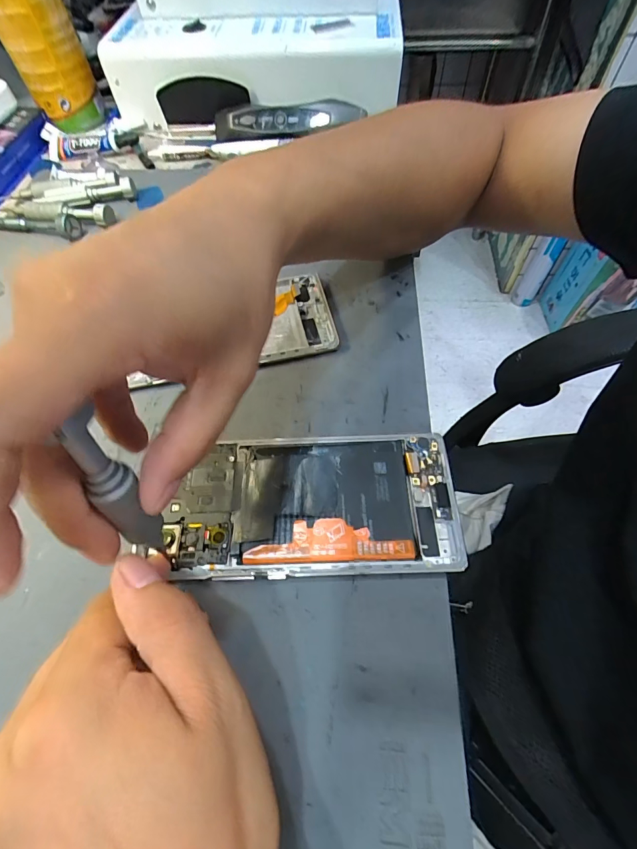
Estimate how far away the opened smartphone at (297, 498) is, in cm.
19.5
